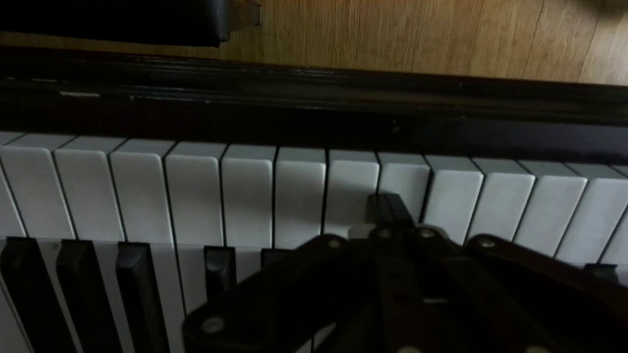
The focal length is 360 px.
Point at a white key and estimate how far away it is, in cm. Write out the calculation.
Position in the image: (457, 178)
Edge pixels: (427, 199), (475, 201)
Apparent size = √((475 − 427)² + (201 − 199)²) = 48 px
Real size ≈ 2.2 cm
Distance from the camera = focal length × real size ÷ apparent size = 360 × 2.2 ÷ 48 = 16.5 cm
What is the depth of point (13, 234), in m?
0.173
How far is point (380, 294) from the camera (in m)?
0.089
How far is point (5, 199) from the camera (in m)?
0.164
